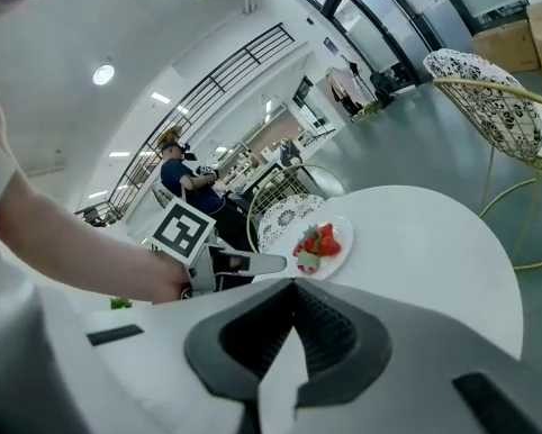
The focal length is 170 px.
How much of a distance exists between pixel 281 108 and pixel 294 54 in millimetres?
1615

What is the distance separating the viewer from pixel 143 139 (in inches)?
165.32

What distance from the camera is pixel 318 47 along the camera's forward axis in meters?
2.987

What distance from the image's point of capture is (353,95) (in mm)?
3065

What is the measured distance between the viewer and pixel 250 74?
11.549 ft

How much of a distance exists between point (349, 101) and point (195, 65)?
4.239 metres

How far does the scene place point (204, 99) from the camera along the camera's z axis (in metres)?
3.904

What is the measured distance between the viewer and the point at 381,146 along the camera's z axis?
1.930m

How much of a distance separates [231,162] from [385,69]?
182.38 inches

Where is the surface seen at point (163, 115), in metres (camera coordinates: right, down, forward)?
(-3.130, -2.754, 3.993)

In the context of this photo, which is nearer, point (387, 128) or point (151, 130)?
point (387, 128)

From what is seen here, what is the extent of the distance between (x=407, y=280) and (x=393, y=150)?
220.7cm

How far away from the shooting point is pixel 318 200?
88.4 centimetres

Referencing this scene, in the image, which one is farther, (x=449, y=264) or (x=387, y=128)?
(x=387, y=128)

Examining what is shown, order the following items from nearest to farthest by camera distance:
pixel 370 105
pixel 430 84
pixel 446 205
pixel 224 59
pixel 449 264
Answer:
1. pixel 449 264
2. pixel 446 205
3. pixel 430 84
4. pixel 370 105
5. pixel 224 59

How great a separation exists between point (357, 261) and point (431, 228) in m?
0.124

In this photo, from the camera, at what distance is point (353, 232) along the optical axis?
0.963 feet

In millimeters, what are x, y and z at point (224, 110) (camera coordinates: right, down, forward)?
(-1271, -2681, 3865)

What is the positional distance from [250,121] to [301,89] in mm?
1869

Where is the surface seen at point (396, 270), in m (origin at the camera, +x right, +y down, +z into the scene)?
(0.163, 0.076, 0.186)

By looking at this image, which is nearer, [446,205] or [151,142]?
[446,205]

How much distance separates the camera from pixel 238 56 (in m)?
3.399

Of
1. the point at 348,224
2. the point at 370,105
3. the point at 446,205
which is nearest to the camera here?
the point at 446,205
